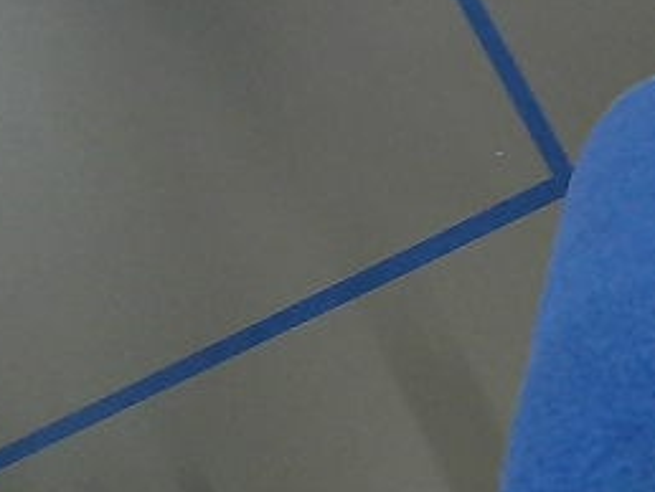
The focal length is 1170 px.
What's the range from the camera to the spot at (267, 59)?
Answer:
The spot at (267, 59) has a depth from the camera of 566 mm.
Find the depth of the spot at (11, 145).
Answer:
Relative to the camera, the spot at (11, 145) sits at a depth of 638 mm.
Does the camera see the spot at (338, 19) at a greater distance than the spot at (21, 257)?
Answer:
No
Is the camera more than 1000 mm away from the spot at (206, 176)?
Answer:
No
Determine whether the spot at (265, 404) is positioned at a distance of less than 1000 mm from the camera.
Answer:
Yes
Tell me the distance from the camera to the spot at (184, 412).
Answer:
The spot at (184, 412) is at a depth of 617 mm.
